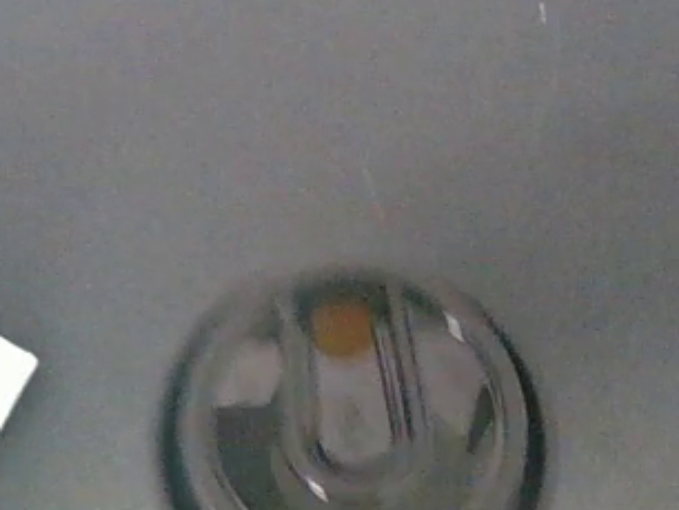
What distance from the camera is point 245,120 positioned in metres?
0.355

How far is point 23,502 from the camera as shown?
31.3 centimetres

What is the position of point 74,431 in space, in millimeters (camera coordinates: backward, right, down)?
(-319, -100, 67)

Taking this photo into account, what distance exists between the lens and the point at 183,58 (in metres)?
0.371

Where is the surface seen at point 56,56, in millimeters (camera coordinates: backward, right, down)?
(-384, -126, -88)

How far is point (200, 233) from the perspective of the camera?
0.340 m

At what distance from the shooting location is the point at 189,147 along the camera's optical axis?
13.96 inches

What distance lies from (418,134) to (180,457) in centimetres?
15.1

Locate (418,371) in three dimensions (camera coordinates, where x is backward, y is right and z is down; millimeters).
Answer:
(-306, 27, 41)

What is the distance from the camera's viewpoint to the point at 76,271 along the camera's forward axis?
34.3 cm

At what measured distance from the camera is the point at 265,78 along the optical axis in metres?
0.360

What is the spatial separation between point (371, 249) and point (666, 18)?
0.461ft

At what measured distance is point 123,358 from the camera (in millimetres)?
326

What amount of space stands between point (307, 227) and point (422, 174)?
0.156ft

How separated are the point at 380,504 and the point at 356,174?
12.4 cm

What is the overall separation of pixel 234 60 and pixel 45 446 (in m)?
0.174

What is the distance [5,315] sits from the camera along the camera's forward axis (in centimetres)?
34.1

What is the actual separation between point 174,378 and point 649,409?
0.166 metres
